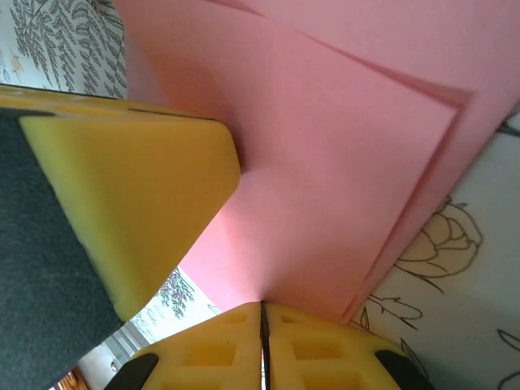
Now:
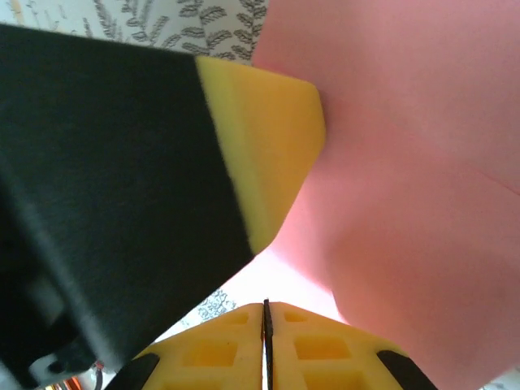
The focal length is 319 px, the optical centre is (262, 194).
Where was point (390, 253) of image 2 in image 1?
[275, 143]
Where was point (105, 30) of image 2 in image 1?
out of view
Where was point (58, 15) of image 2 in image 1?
out of view
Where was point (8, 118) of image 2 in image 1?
out of view
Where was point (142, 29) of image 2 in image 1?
out of view
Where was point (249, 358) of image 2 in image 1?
on the gripper
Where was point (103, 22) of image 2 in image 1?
out of view
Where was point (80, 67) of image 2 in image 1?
out of view
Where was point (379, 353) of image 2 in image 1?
on the gripper
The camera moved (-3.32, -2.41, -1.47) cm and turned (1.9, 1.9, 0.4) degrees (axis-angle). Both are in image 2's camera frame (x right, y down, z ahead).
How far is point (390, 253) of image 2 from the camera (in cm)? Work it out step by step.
Match in image 1: (275, 143)
Lens distortion: small
With the camera's turn undone = (275, 143) rotated by (-1.9, -1.9, -0.4) degrees = (264, 154)
Parallax in x = 264 - 390 = -126 px
Pixels from centre = 264 - 262 = 2 px
Depth = (focal length * move right - pixels from centre * move ahead) / parallax = (319 * (-3.32) - 2 * (-1.47)) / (-126) = (-1059.08 - (-2.94)) / (-126) = -1056.14 / (-126) = 8.4 cm
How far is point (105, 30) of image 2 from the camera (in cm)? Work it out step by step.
Match in image 1: out of view, so can't triangulate
Depth ≈ 13.6 cm
